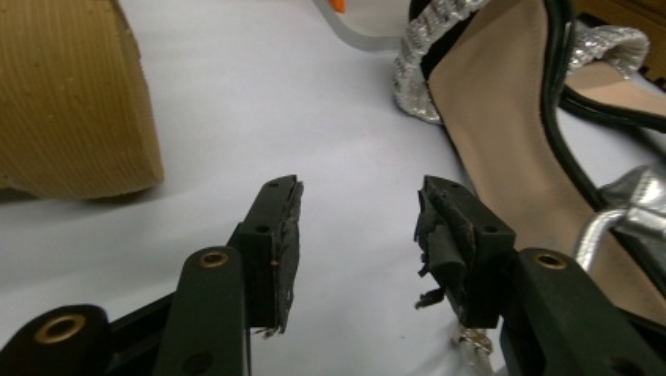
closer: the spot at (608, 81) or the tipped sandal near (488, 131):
the tipped sandal near (488, 131)
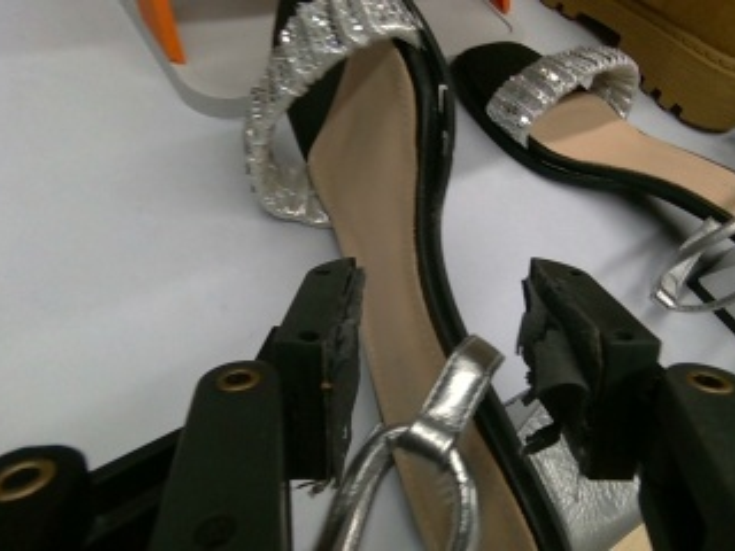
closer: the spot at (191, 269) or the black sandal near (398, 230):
the black sandal near (398, 230)
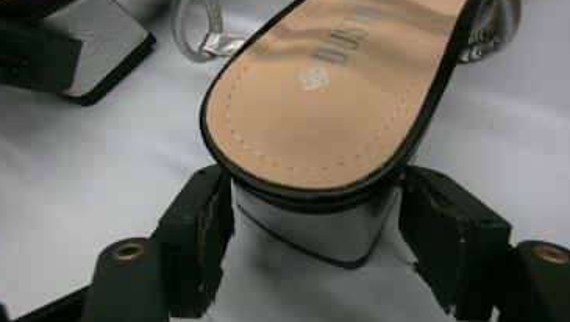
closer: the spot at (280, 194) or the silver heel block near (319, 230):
the spot at (280, 194)
